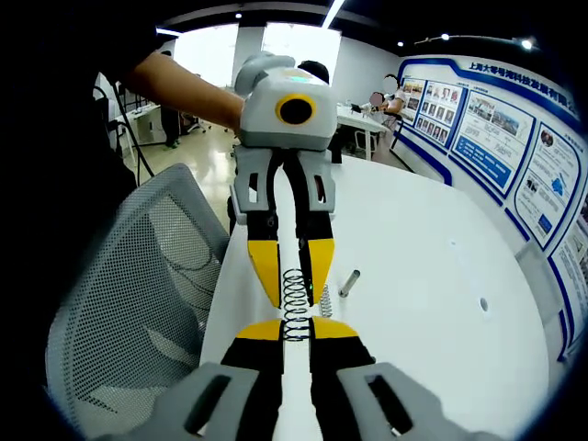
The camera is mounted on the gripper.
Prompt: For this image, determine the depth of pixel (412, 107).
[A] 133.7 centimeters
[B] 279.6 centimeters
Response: [B]

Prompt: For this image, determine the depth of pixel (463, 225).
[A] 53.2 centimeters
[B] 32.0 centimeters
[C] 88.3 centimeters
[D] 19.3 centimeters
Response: [A]

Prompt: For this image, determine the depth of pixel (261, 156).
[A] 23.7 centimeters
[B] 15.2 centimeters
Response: [B]

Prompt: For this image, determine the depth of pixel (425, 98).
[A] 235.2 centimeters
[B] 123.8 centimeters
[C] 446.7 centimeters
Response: [A]

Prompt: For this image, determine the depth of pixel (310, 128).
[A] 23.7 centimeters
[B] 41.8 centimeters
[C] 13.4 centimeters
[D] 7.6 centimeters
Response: [C]

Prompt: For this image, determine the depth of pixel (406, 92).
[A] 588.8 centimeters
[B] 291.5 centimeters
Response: [B]

